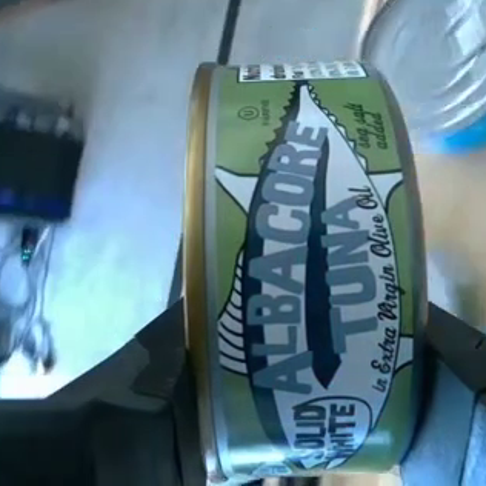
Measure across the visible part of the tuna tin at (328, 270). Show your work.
Actual size ~ 3.6 cm
Endpoints: (186, 276), (424, 266)
Apparent size = sqrt((424 - 186)**2 + (276 - 266)**2) = 238 px
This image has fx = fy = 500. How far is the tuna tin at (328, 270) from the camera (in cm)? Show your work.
Depth = focal length * actual size / apparent size = 500 * 3.6 / 238 = 7.6 cm
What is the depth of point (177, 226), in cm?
191.1
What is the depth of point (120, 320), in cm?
210.6
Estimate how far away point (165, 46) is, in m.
2.170
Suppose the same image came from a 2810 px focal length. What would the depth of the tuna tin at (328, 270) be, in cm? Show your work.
Depth = focal length * actual size / apparent size = 2810 * 3.6 / 238 = 42.5 cm
